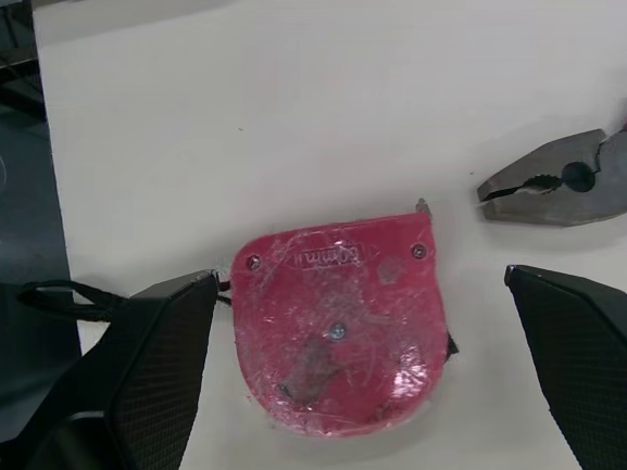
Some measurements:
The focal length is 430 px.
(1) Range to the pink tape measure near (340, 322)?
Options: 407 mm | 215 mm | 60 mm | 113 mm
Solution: 113 mm
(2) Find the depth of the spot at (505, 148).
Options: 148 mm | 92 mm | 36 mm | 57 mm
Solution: 148 mm
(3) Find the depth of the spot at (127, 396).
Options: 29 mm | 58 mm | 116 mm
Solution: 58 mm
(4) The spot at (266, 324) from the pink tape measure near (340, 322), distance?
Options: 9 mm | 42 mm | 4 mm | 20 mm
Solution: 20 mm
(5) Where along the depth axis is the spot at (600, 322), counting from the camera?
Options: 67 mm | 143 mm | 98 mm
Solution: 67 mm
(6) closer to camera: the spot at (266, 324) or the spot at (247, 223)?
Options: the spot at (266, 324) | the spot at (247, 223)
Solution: the spot at (266, 324)
